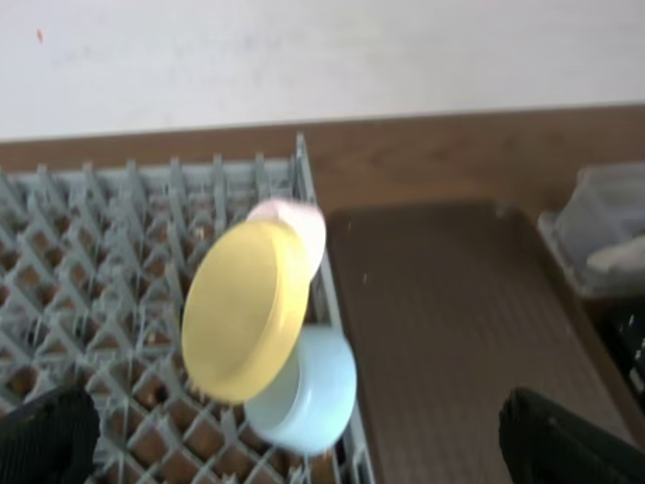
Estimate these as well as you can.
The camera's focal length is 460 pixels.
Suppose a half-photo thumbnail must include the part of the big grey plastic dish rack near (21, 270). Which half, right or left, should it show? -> Left.
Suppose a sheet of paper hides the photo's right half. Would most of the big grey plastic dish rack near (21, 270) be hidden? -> No.
